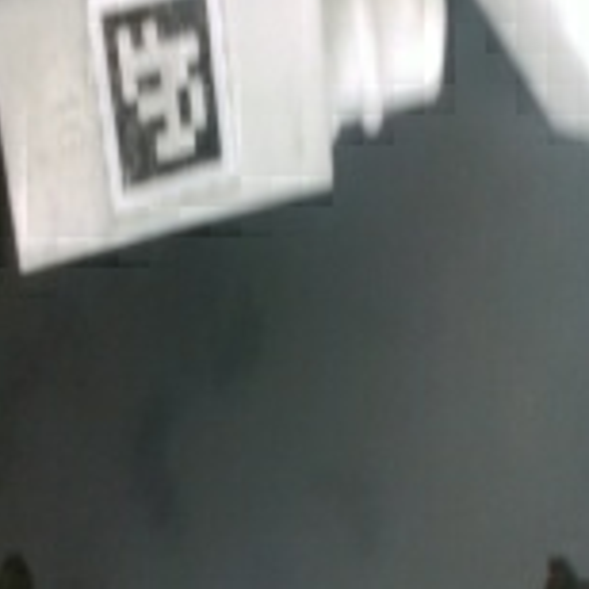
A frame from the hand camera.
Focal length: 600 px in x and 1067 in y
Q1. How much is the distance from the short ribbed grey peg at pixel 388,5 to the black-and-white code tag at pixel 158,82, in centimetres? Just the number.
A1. 4.7

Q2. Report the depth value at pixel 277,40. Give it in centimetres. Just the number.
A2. 11.7

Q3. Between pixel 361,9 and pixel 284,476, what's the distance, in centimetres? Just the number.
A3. 7.2

